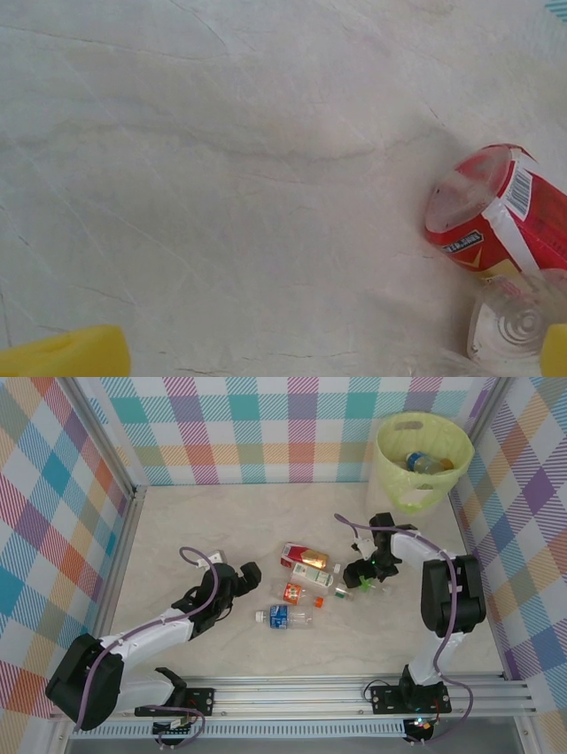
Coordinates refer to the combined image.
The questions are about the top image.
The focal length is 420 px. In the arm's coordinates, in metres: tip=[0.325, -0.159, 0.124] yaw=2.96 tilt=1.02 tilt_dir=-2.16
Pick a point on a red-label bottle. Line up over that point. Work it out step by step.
Red-label bottle: pixel (527, 227)
Going straight down, the gripper lands at: (198, 367)
Gap right in the picture ≈ 0.145 m
Gap up in the picture ≈ 0.067 m
Picture right, in the arm's axes = (cos(yaw), sin(yaw)) = (cos(2.96), sin(2.96)) = (-0.984, 0.181)
Picture up, in the arm's axes = (-sin(yaw), cos(yaw)) = (-0.181, -0.984)
Move = gap right × picture right + gap up × picture up = 0.145 × (-0.984, 0.181) + 0.067 × (-0.181, -0.984) = (-0.155, -0.040) m
New position = tip + move = (0.325, -0.159) + (-0.155, -0.040) = (0.170, -0.199) m
Length of the move = √((-0.155)² + (-0.040)²) = 0.160 m
Lined up before moving (within 0.02 m)? 0.160 ≥ 0.02, so no
